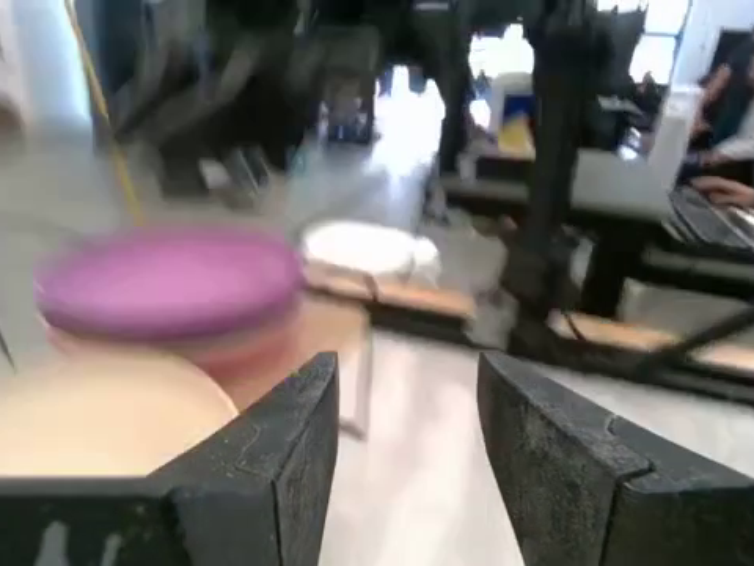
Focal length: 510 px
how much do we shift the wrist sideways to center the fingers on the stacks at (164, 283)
Taken left-right from the claw, the stacks at (164, 283) is located 6.5 in left.

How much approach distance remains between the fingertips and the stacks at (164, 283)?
Only counting the approach direction, the stacks at (164, 283) is forward of the fingertip plane by 10.6 in.

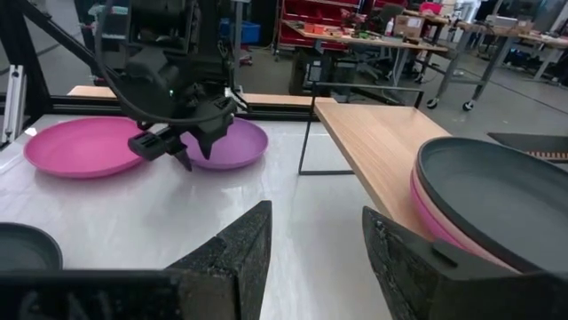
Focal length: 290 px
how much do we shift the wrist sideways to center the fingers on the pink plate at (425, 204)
Taken left-right from the claw, the pink plate at (425, 204) is located 4.2 in right.

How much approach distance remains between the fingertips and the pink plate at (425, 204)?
Only counting the approach direction, the pink plate at (425, 204) is forward of the fingertip plane by 4.5 in.

